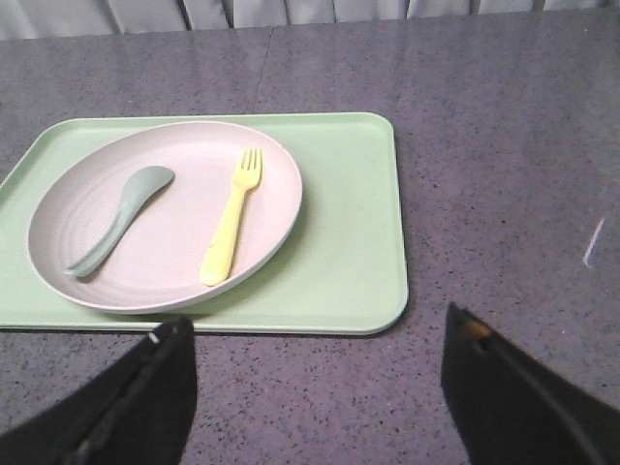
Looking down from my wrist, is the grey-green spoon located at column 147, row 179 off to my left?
Yes.

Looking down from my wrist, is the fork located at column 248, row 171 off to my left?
Yes.

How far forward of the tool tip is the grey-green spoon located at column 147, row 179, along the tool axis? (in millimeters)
320 millimeters more.

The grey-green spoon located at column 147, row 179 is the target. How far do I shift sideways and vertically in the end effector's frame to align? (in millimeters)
The gripper should go 150 millimeters left and 46 millimeters down.

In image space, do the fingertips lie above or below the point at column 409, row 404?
The fingertips appear above the point at column 409, row 404 in the image.

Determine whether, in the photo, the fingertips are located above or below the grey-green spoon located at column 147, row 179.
The fingertips appear below the grey-green spoon located at column 147, row 179 in the photo.

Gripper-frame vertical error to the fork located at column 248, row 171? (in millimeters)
For the arm to point straight at the fork located at column 248, row 171, its up/down shift in the tool frame is 44 millimeters down.

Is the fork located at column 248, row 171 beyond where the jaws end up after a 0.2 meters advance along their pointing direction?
Yes.

